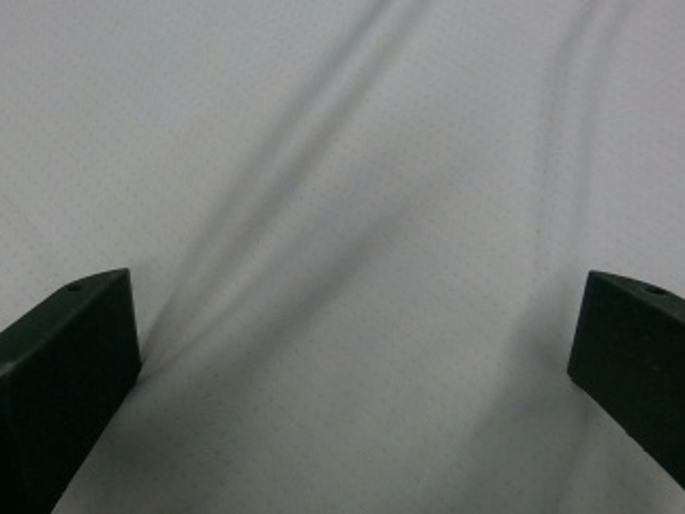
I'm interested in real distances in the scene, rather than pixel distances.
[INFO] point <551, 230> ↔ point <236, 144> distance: 99 mm.
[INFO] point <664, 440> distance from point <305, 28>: 146 mm.
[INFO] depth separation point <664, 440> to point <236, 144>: 60 mm.
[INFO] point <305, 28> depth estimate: 155 mm.
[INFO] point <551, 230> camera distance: 143 mm.
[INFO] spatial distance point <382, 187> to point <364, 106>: 28 mm.
